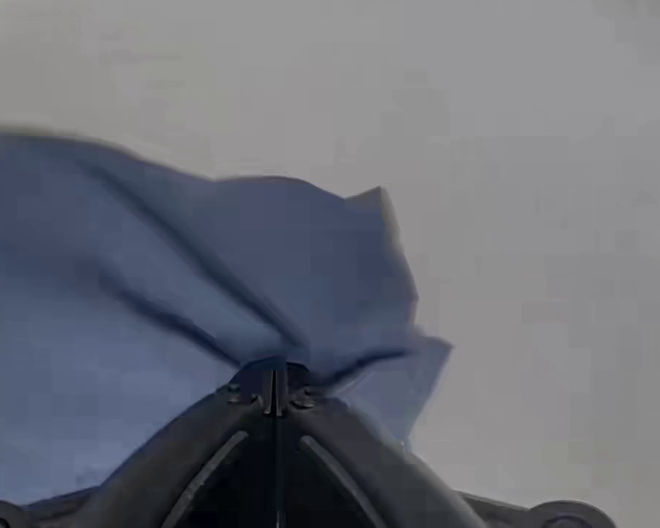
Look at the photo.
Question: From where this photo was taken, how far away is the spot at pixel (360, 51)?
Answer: 266 mm

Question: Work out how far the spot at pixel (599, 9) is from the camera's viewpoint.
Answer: 384 mm

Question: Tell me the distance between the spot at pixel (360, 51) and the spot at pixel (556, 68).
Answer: 160 mm

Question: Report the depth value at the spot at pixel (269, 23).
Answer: 291 mm

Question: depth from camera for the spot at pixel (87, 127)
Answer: 206 mm

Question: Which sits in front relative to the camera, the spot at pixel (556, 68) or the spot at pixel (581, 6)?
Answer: The spot at pixel (556, 68)

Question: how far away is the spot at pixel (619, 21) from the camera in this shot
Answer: 368 mm

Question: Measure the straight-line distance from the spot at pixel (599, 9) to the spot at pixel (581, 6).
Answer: 29 mm

